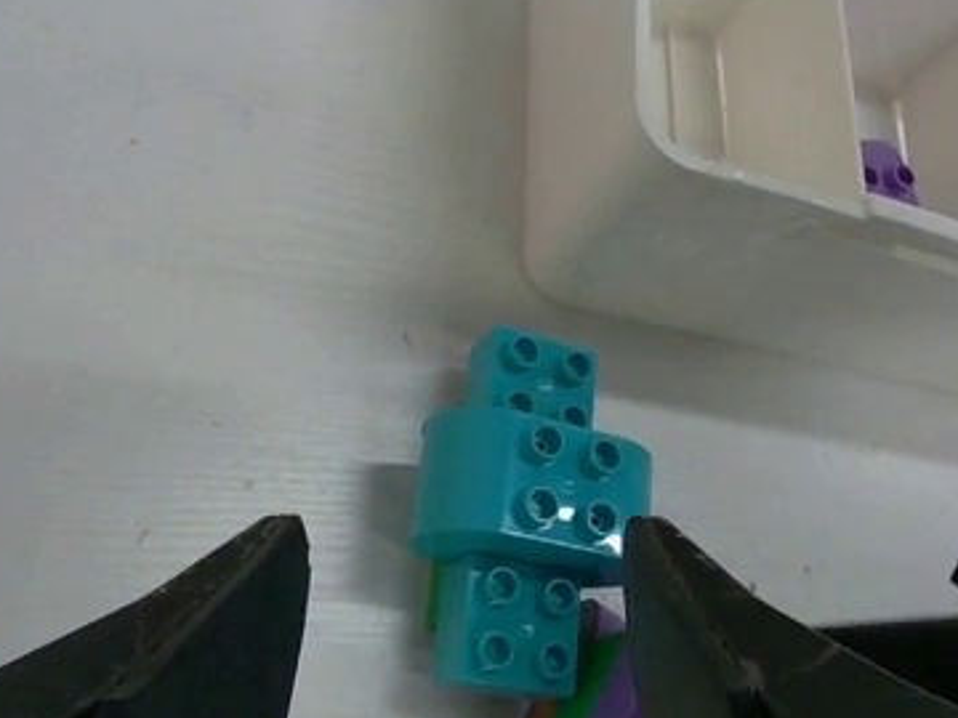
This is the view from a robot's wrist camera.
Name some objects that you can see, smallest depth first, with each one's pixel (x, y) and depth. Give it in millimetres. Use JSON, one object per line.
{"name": "teal toy block", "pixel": [530, 490], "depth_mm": 244}
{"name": "teal toy block", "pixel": [501, 628], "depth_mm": 255}
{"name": "teal toy block", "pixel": [514, 368], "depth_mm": 277}
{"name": "purple toy block", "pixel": [887, 174], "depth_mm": 341}

